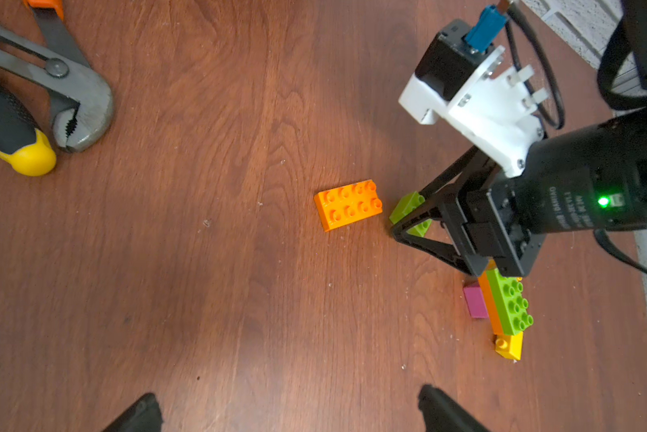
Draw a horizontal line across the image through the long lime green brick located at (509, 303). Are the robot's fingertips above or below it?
below
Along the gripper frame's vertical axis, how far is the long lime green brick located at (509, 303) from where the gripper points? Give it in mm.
down: 94 millimeters
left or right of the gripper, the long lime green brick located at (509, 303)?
right
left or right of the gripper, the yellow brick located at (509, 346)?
right
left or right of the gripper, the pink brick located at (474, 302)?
right
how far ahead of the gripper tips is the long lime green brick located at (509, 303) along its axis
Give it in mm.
roughly 168 millimeters
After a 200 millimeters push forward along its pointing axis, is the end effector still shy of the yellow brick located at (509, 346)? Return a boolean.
false
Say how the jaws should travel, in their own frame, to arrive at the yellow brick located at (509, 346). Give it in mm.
right: 238 millimeters; down: 141 millimeters; forward: 157 millimeters
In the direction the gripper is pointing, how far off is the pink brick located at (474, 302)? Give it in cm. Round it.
roughly 18 centimeters
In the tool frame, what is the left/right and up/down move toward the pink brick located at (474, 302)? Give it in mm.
right: 199 millimeters; down: 99 millimeters
